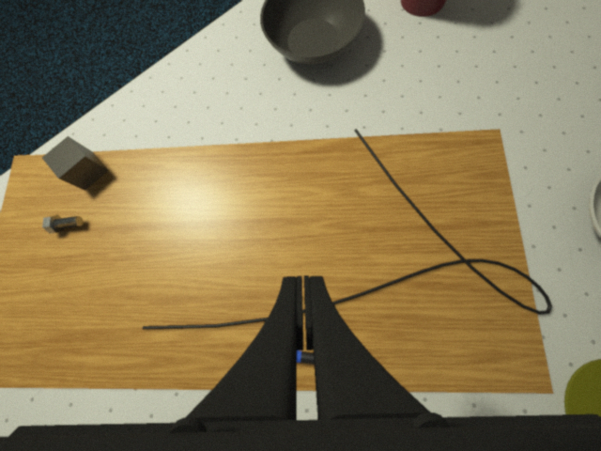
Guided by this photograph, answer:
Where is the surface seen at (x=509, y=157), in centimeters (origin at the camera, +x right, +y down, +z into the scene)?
(22.7, -7.4, 31.9)

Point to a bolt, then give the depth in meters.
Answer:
[60, 223], 0.327 meters

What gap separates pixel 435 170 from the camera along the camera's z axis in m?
0.321

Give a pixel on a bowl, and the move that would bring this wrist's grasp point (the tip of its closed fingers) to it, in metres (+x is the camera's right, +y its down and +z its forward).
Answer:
(311,27), offset (0.013, -0.278, 0.264)

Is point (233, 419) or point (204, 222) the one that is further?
point (204, 222)

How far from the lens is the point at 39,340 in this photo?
31.2cm

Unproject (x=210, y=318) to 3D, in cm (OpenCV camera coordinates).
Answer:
(-9.2, 9.6, 30.2)

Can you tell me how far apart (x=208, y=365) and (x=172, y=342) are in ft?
0.146

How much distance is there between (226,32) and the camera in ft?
1.291

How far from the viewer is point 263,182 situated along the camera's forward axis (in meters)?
0.335

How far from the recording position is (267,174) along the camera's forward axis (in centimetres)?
33.7

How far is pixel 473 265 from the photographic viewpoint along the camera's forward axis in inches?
11.56

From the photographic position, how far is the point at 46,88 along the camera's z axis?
138.5 centimetres

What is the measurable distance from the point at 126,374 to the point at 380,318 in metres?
0.261

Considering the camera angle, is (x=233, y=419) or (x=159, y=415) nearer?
(x=233, y=419)

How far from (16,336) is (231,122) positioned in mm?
332

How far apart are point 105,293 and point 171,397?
0.428 ft

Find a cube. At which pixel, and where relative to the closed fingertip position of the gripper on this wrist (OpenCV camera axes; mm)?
(74, 163), offset (-246, -90, 204)

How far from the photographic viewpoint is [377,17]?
379 millimetres

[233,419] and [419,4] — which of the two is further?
[419,4]
